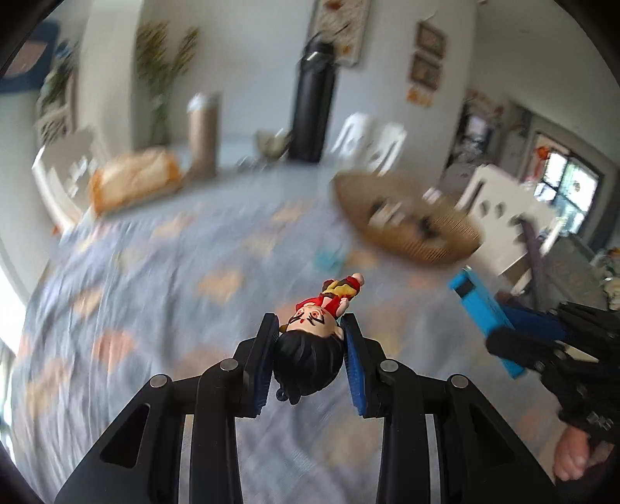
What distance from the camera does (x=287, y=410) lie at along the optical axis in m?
0.159

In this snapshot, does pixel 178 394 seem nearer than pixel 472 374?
Yes

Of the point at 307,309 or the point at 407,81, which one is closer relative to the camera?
the point at 307,309

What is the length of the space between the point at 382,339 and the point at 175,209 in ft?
1.246

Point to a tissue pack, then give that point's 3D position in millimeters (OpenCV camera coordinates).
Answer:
(131,182), at (-321, -141, 332)

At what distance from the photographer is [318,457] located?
13.1 centimetres

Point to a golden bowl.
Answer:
(410, 240)

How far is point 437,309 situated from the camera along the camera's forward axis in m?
0.269

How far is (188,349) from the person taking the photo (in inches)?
7.29

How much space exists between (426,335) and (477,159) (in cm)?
487.6

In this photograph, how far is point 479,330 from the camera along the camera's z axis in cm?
24.6

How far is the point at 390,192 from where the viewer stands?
45.0 cm

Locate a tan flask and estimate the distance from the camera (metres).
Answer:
(202, 135), 0.423 metres

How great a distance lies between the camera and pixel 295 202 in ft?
1.451

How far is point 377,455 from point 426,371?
100 mm

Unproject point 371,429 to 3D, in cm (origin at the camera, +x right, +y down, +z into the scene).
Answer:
(5.2, 13.8, 15.2)

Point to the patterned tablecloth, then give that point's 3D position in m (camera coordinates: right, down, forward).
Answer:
(154, 291), at (-0.169, 0.036, 0.224)

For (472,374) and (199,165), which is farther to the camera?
(199,165)

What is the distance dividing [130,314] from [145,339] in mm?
39

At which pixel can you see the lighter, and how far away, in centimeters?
[484, 310], 10.7 centimeters

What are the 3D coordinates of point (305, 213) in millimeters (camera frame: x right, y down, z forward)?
(-3, -79, 408)

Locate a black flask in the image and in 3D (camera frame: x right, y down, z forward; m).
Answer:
[310,104], at (0.008, -0.415, 0.544)

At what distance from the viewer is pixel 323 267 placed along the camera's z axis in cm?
30.3
